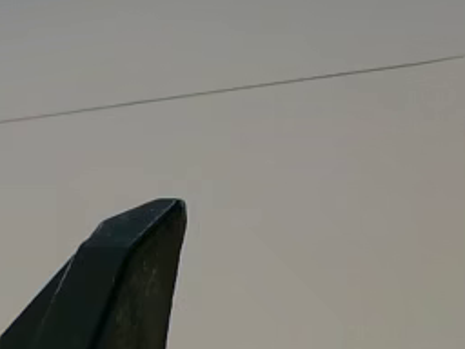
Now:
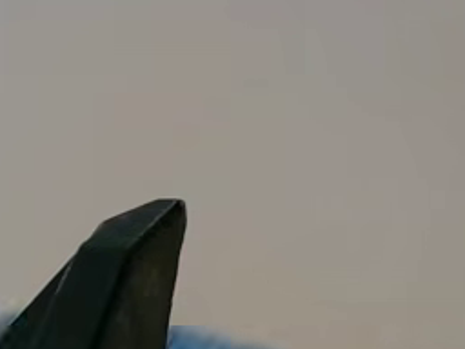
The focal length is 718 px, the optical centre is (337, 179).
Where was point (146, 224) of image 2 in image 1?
on the gripper
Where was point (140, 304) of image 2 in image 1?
on the gripper
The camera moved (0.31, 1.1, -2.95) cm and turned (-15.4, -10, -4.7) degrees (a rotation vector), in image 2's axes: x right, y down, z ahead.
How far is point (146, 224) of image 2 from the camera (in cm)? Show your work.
Match in image 1: it moves with the camera, so can't triangulate
Depth ≈ 10.4 cm
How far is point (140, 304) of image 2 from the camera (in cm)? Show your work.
Match in image 1: it moves with the camera, so can't triangulate
Depth ≈ 9.6 cm
